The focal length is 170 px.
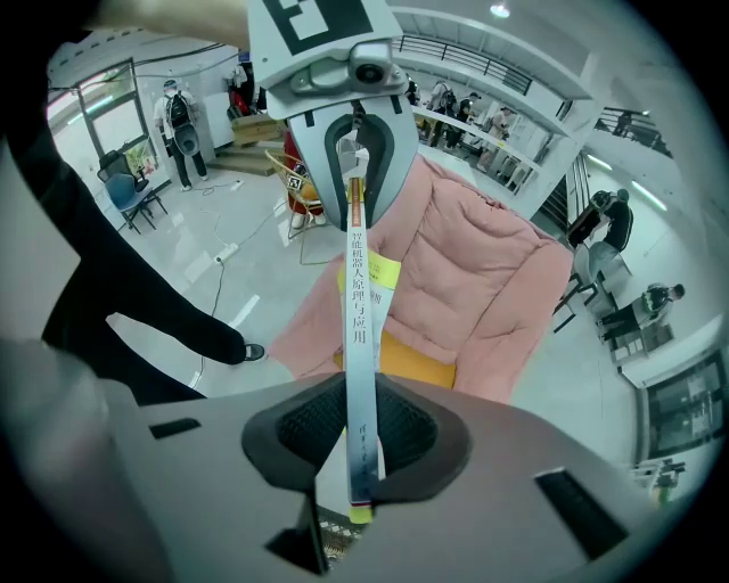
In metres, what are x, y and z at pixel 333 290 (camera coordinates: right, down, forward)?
(-0.081, 0.003, 0.467)

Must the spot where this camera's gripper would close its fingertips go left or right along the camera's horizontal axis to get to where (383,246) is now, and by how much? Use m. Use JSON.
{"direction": "right", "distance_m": 0.069}

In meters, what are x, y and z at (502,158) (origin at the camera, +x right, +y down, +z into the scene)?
(3.434, -3.212, 2.888)

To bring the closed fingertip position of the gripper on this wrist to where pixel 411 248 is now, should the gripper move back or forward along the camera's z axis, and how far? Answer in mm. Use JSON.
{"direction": "forward", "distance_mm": 456}

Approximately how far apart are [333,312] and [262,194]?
2.013 m

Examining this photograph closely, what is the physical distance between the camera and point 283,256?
1259 mm

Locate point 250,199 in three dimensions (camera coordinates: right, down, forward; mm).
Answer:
(-1270, -1015, 1607)

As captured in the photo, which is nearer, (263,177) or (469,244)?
(469,244)

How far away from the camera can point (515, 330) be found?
0.412 m

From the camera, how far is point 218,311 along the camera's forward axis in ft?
3.130

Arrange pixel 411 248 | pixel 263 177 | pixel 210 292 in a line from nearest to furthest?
1. pixel 411 248
2. pixel 210 292
3. pixel 263 177

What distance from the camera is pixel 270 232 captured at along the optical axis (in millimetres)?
1373

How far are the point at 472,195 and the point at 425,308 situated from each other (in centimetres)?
41.0

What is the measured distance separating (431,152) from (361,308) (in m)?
1.429

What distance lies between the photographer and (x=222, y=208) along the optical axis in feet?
4.885

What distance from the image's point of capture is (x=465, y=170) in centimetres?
90.7

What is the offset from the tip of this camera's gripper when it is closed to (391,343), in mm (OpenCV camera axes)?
(96, 114, 411)

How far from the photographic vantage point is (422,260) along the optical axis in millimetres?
564

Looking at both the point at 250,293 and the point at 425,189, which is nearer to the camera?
the point at 425,189

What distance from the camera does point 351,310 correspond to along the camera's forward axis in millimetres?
106

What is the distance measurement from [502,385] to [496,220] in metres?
0.479

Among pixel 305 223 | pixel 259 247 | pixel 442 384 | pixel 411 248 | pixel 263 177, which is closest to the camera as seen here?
pixel 442 384

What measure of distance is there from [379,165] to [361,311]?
114mm

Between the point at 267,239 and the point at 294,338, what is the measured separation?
4.145ft

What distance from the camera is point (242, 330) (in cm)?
92.7

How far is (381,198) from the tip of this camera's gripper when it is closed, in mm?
133
